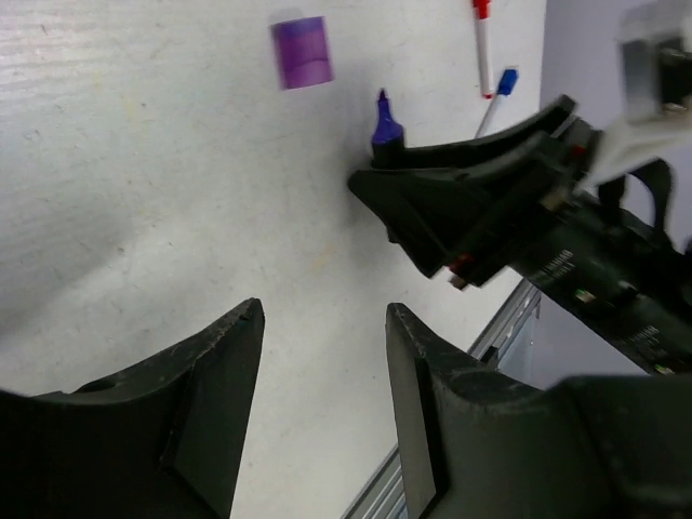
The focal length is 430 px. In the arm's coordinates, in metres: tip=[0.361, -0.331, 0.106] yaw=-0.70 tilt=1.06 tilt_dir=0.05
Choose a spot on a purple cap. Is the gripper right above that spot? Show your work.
Purple cap: pixel (298, 38)
Where the gripper would land: (188, 272)
Offset right in the image ≈ 0.058 m
Offset up in the image ≈ 0.108 m
Image right, in the arm's axes = (cos(yaw), sin(yaw)) = (cos(-0.70), sin(-0.70)) = (0.765, -0.644)
Image up, in the arm's axes = (-sin(yaw), cos(yaw)) = (0.644, 0.765)
Move = offset right * image right + offset up * image up = 0.058 * (0.765, -0.644) + 0.108 * (0.644, 0.765) = (0.114, 0.045) m
Target = tip + move = (0.361, -0.331) + (0.114, 0.045) = (0.475, -0.286) m
Length of the move = sqrt(0.114^2 + 0.045^2) = 0.123 m
Lined up (within 0.02 m)? 0.123 >= 0.02, so no
